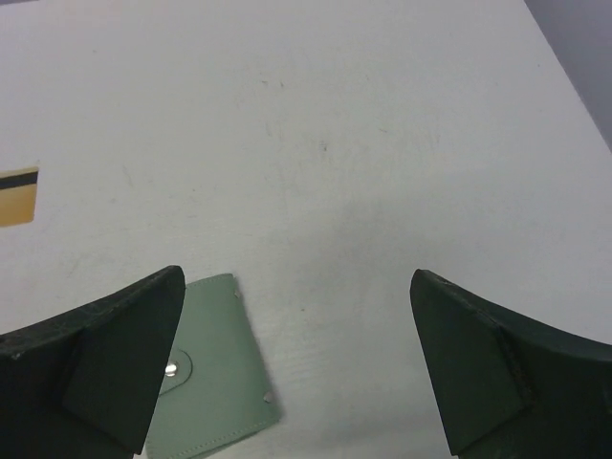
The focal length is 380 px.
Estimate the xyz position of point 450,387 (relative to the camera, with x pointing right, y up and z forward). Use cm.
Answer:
(4.3, -4.6, 10.9)

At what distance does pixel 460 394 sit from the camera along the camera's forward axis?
4.05 inches

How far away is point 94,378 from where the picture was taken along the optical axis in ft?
0.277

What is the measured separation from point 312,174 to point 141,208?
0.142 meters

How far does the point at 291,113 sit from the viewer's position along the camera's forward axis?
0.335 metres

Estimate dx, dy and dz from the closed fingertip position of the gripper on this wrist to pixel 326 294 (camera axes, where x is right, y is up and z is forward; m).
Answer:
(0.019, -0.029, 0.122)

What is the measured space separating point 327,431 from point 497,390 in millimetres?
181

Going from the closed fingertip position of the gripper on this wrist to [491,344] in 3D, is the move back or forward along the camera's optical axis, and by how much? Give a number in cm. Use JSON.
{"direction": "back", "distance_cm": 6.3}

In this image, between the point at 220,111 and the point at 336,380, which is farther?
the point at 220,111

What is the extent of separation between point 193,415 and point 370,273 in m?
0.153

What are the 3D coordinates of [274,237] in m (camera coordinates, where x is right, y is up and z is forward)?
(-0.022, -0.007, 0.289)

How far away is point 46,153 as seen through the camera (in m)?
0.328

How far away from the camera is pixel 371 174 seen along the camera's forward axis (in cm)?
30.8

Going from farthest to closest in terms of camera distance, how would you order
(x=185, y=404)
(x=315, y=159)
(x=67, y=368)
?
(x=315, y=159)
(x=185, y=404)
(x=67, y=368)

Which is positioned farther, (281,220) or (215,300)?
(281,220)

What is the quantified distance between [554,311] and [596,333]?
29 millimetres

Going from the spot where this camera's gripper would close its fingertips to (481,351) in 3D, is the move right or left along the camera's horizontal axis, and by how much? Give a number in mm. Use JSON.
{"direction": "right", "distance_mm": 46}

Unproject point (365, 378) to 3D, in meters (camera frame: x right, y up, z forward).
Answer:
(0.041, -0.099, 0.248)

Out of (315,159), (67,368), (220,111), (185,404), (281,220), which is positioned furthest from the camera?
(220,111)

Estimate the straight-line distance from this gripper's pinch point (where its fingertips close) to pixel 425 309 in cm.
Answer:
5.0

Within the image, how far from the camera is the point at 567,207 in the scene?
0.291 m

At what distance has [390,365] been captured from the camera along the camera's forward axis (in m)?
0.250

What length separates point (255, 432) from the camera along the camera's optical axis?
0.238 m

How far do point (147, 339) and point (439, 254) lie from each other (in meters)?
0.223

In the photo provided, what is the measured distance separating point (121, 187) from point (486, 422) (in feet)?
1.006

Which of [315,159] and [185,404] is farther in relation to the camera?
[315,159]

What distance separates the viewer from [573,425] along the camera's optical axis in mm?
63
